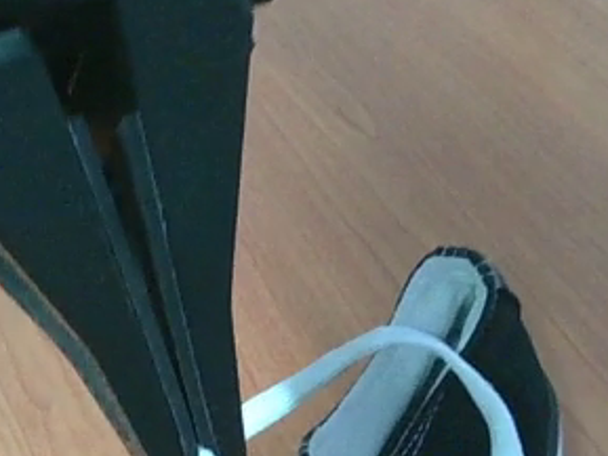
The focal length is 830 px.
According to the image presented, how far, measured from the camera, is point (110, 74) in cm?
11.5

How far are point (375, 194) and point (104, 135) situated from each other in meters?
0.235

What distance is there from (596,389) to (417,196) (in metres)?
0.107

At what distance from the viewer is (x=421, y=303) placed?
0.748 ft

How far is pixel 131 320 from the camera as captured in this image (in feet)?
0.377

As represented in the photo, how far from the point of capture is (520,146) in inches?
14.30

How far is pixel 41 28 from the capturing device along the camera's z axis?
0.108m

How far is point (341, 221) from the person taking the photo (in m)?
0.337

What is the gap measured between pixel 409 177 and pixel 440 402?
0.484 ft

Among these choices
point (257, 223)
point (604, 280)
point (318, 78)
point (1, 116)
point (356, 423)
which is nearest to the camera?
point (1, 116)

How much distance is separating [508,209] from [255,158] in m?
0.108

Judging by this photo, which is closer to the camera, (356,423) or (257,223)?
(356,423)

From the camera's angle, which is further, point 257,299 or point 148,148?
point 257,299

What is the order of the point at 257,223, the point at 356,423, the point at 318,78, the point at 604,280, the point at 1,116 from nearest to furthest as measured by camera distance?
the point at 1,116, the point at 356,423, the point at 604,280, the point at 257,223, the point at 318,78

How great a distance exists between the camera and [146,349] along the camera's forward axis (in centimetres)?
11.7

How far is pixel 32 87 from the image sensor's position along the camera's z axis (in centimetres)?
10.2

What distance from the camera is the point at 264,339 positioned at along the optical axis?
29.7 centimetres

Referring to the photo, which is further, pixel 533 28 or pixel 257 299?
pixel 533 28

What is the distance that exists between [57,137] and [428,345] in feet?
0.464

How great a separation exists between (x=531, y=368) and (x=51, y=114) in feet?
0.570

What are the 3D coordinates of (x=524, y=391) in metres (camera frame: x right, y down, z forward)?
(0.060, 0.045, 0.231)

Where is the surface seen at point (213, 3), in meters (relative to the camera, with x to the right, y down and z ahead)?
(-0.012, -0.030, 0.114)

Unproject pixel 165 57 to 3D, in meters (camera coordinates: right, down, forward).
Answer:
(-0.019, -0.023, 0.112)
